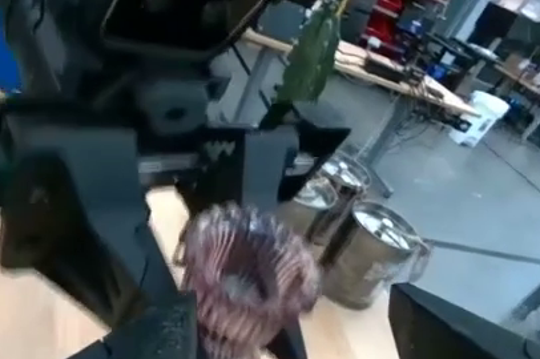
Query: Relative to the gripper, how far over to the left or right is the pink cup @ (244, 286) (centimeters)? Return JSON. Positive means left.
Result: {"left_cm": 1.3}
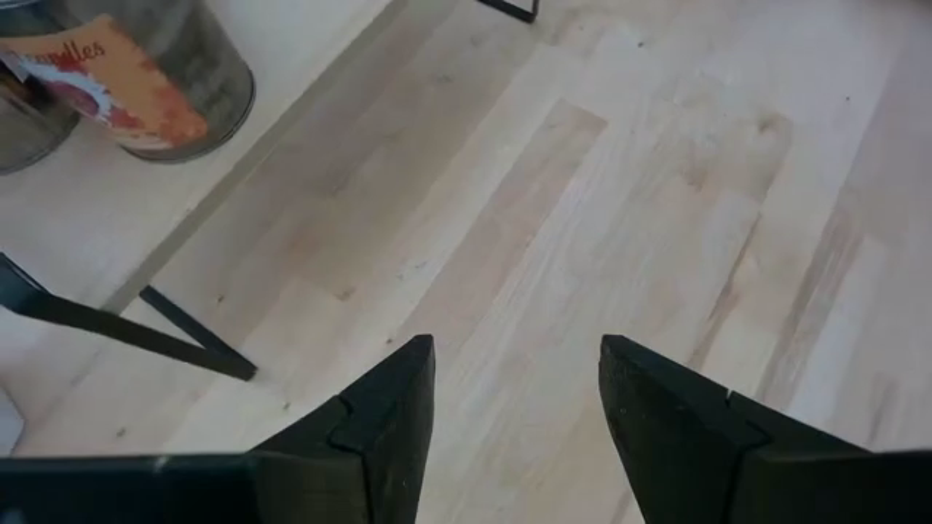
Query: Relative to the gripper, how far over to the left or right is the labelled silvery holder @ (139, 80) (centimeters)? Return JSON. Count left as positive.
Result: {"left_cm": 14.4}
